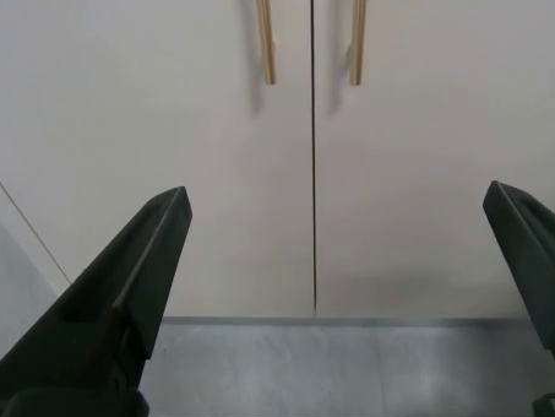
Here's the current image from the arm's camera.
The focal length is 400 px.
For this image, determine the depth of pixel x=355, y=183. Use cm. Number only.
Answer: 46.2
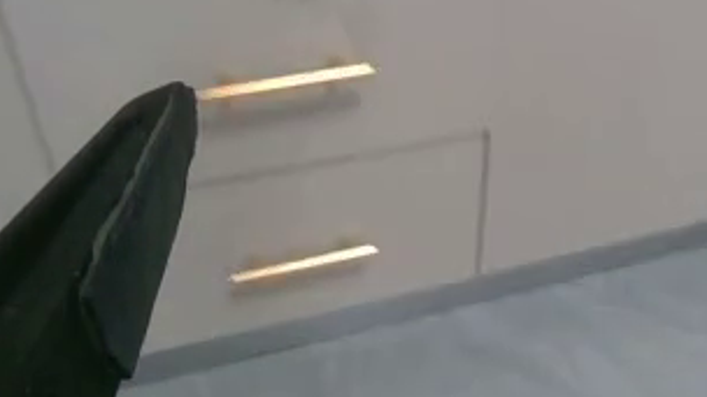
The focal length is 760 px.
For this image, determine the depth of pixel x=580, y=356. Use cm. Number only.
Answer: 91.3
